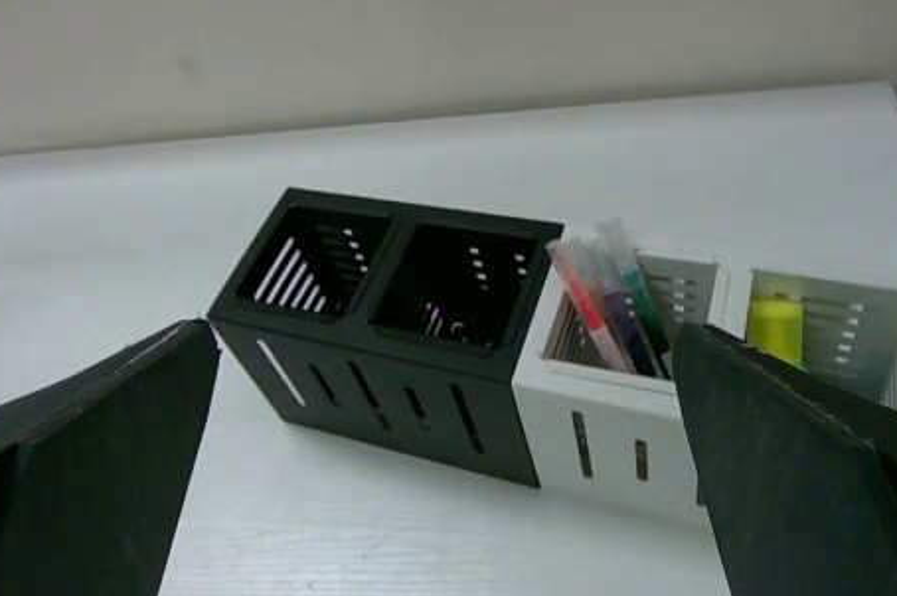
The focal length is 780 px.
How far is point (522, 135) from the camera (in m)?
0.69
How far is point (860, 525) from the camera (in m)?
0.08
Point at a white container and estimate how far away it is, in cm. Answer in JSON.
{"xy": [607, 441], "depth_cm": 38.9}
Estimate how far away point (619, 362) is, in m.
0.41
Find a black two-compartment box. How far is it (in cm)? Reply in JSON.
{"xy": [374, 316], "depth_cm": 42.7}
